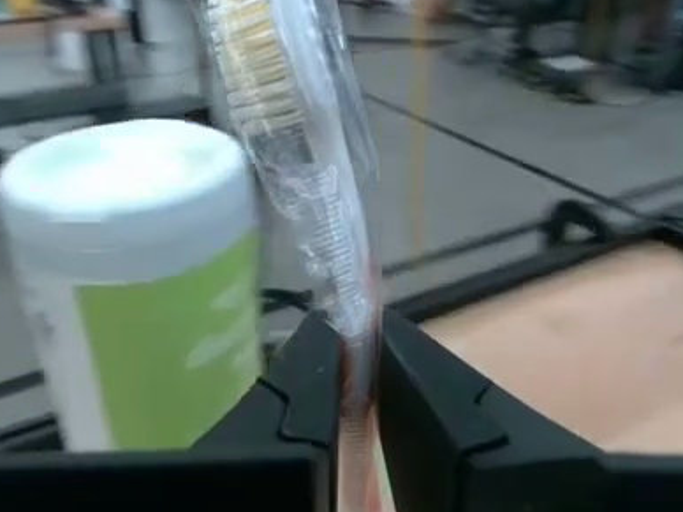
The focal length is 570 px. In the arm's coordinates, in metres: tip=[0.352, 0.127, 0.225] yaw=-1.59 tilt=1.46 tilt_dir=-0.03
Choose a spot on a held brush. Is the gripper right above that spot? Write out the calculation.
Held brush: pixel (326, 122)
Going straight down, the gripper lands at: (354, 332)
Error right in the image ≈ -0.008 m
Error up in the image ≈ -0.005 m, after correcting for the viewing angle (in raw pixels, the point is above the landing spot)
Image right, in the arm's axes = (cos(yaw), sin(yaw)) = (cos(-1.59), sin(-1.59)) = (-0.019, -1.000)
Image up, in the arm's axes = (-sin(yaw), cos(yaw)) = (1.000, -0.019)
Move = error right · image right + error up · image up = -0.008 · (-0.019, -1.000) + (-0.005) · (1.000, -0.019) = (-0.005, 0.008) m
Goal = tip + move = (0.352, 0.127) + (-0.005, 0.008) = (0.347, 0.135) m
Length of the move = √((-0.005)² + 0.008²) = 0.009 m
Lined up (within 0.02 m)? 0.009 < 0.02, so yes
